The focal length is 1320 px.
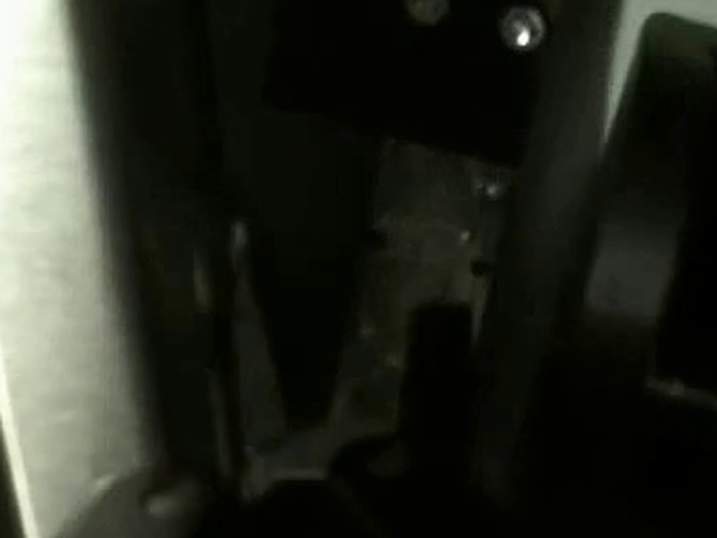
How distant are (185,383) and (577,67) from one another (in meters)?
0.07

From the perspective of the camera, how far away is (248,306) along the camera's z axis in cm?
18.6

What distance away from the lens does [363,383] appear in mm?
200

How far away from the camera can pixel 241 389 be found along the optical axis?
0.604ft

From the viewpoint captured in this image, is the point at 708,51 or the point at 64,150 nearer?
the point at 64,150

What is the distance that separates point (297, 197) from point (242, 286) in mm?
15

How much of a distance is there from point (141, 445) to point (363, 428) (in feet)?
0.22

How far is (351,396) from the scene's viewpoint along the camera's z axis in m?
0.20

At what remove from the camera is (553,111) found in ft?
0.57

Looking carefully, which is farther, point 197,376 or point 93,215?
point 197,376

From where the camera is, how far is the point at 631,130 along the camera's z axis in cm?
15.7

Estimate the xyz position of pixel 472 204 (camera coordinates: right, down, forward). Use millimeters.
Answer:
(16, -9, 183)

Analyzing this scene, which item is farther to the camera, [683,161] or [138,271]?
[683,161]

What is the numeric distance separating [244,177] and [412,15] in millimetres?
35

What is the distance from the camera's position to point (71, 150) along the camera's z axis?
0.405 feet

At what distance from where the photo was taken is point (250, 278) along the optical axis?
188 millimetres

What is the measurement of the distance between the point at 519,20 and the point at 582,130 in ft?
0.06

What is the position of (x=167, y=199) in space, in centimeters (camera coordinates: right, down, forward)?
(-1.9, -0.7, 13.8)

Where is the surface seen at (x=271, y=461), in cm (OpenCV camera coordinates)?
(-1.2, 2.8, 19.7)

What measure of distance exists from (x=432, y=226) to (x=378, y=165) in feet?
0.04

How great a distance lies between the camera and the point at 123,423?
13.9cm
